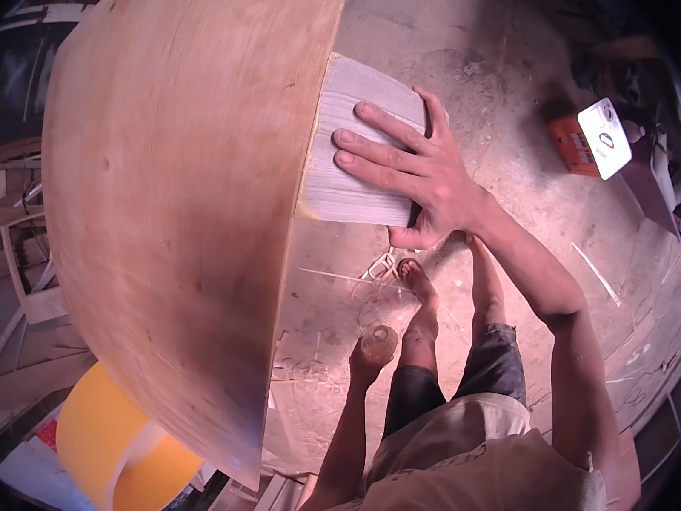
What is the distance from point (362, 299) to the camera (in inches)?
47.31

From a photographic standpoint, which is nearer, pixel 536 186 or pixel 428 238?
pixel 428 238

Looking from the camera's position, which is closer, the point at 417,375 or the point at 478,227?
the point at 478,227

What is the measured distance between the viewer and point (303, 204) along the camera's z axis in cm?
20.3

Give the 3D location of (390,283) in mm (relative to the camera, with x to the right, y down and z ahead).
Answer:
(218, 119, 1128)

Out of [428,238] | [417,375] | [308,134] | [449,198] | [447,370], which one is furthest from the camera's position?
[447,370]

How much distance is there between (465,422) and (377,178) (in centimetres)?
46.2

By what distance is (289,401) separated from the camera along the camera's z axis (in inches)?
60.77

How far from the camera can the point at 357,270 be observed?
1162 mm

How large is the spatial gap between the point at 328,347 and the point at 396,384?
863 mm

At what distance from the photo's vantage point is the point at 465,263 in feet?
3.306

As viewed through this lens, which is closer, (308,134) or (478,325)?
(308,134)

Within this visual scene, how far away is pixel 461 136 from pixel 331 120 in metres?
0.892

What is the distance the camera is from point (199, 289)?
0.843 ft

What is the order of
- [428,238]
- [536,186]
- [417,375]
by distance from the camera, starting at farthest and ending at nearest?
1. [536,186]
2. [417,375]
3. [428,238]

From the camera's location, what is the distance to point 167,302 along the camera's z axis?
0.288 metres

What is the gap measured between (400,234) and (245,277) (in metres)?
0.153

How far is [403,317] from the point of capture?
1.172m

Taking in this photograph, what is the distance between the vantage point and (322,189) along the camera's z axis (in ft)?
0.675

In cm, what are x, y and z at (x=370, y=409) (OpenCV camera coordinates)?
(20.2, 95.1, 141.8)

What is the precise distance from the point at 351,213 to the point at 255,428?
0.348 meters

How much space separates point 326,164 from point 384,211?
77 millimetres

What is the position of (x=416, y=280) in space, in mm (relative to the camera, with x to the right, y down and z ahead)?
(313, 100, 1050)
